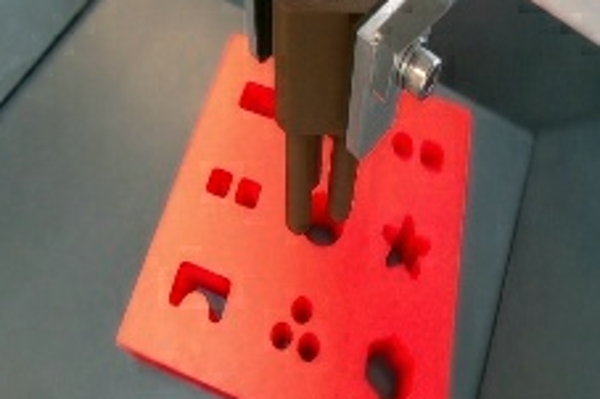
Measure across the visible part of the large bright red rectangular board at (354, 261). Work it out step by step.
True size ~ 22.6 cm
Endpoints: (173, 193), (455, 299)
Apparent size = sqrt((455 - 173)**2 + (299 - 193)**2) = 301 px
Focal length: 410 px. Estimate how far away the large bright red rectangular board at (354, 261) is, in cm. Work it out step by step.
Distance from the camera = focal length * true size / apparent size = 410 * 22.6 / 301 = 30.8 cm
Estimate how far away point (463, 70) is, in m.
0.420
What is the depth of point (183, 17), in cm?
46.8
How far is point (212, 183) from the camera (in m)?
0.345
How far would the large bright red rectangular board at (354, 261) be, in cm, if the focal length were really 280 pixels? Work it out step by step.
Distance from the camera = focal length * true size / apparent size = 280 * 22.6 / 301 = 21.0 cm
